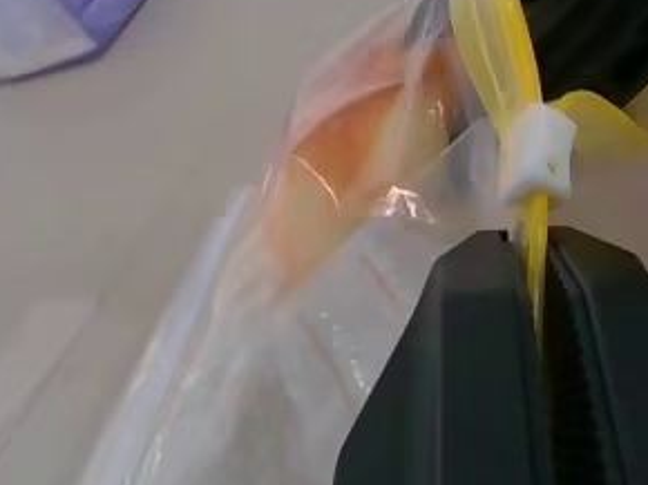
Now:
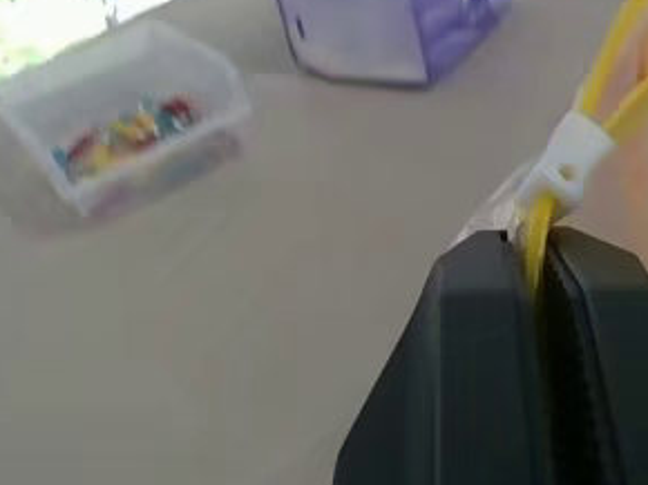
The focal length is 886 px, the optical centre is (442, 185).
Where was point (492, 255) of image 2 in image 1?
on the gripper
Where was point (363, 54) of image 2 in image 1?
[27, 45]
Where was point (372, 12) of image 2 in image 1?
out of view
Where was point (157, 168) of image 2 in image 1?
out of view
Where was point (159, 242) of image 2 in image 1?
out of view
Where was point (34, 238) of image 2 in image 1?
out of view
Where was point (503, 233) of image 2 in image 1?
on the gripper
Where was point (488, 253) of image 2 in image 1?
on the gripper
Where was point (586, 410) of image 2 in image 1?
on the gripper
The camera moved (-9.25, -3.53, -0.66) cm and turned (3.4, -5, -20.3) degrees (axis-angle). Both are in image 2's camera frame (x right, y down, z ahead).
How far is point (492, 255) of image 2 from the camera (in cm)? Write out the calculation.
In image 1: it moves with the camera, so can't triangulate
Estimated depth ≈ 8.5 cm
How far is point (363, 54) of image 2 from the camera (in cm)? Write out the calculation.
In image 1: (27, 45)
Lens distortion: small
Corrected for the turn = (27, 45) rotated by (-3.4, 5, 20.3) degrees = (182, -15)
Parallax in x = 182 - 363 = -181 px
Pixels from centre = 182 - 442 = -260 px
Depth = (focal length · move right - pixels from centre · move ahead) / parallax = (886 · (-9.25) - (-260) · (-0.66)) / (-181) = (-8195.5 - 171.6) / (-181) = -8367.1 / (-181) = 46.2 cm
